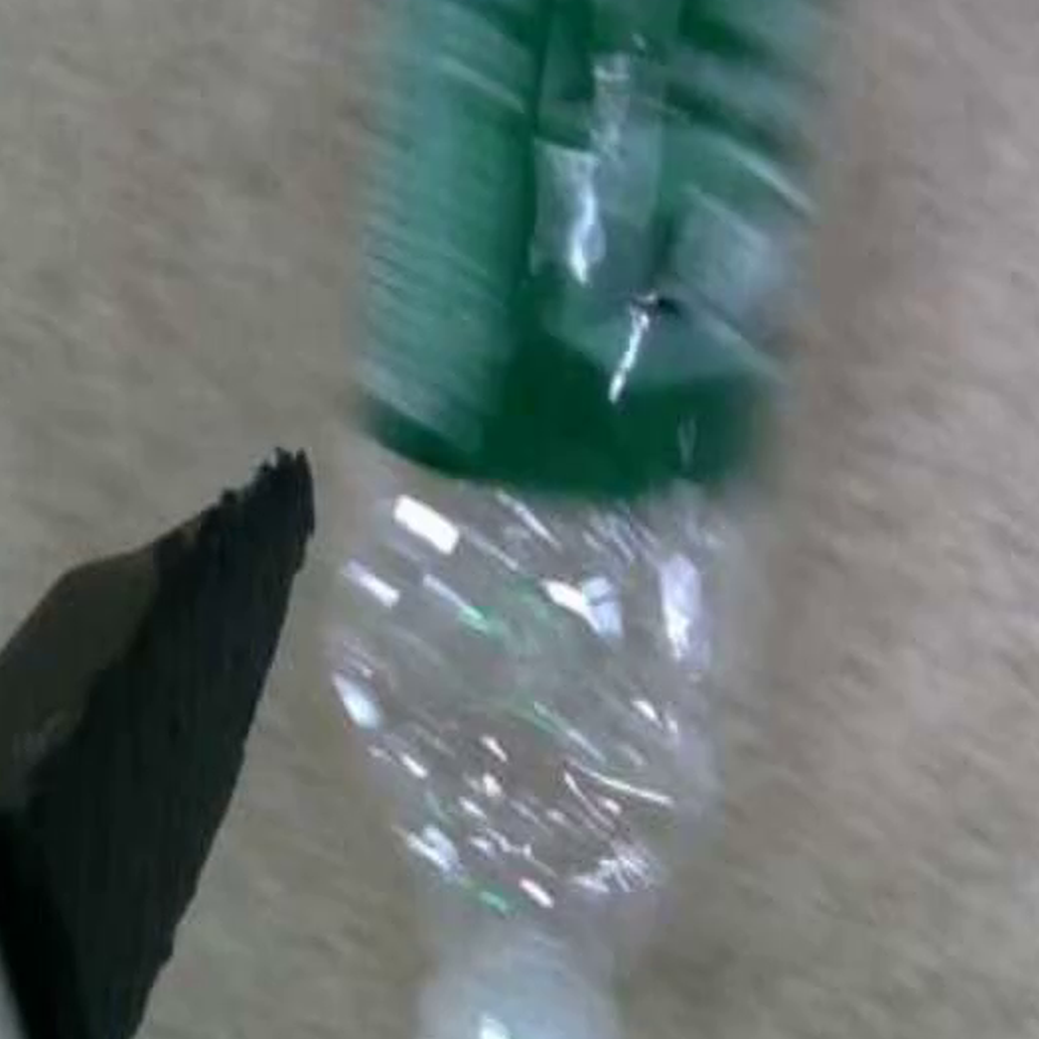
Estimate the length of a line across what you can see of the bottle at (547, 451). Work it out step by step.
Actual size ≈ 7.1 cm
Endpoints: (363, 436), (751, 469)
Size in pixels = √((751 - 363)² + (469 - 436)²) = 389 px
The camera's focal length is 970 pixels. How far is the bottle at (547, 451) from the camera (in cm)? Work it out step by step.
Depth = focal length × actual size / size in pixels = 970 × 7.1 / 389 = 17.7 cm
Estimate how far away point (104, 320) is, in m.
0.181
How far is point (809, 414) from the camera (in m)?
0.168
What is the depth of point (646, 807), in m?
0.181
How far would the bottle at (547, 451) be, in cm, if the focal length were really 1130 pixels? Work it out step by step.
Depth = focal length × actual size / size in pixels = 1130 × 7.1 / 389 = 20.6 cm
